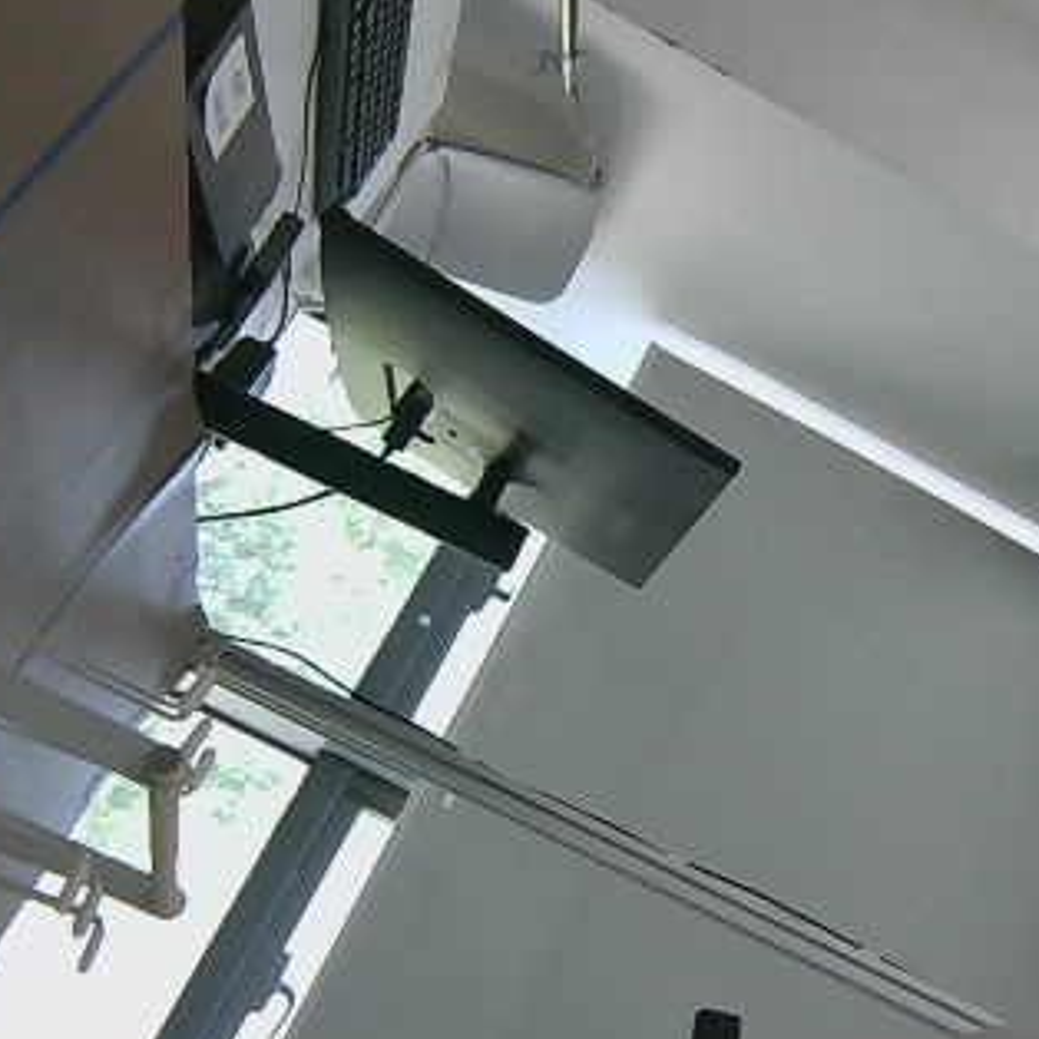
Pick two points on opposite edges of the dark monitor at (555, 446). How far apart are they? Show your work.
Physical size ~ 31.3 cm
Endpoints: (326, 302), (685, 527)
Apparent size = sqrt((685 - 326)**2 + (527 - 302)**2) = 424 px
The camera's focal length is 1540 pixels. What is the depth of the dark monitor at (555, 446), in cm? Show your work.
Depth = focal length * physical size / apparent size = 1540 * 31.3 / 424 = 113.7 cm
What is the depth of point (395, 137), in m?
1.542
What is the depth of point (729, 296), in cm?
275.8
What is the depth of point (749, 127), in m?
2.371
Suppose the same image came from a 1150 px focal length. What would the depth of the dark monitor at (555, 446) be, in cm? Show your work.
Depth = focal length * physical size / apparent size = 1150 * 31.3 / 424 = 84.9 cm
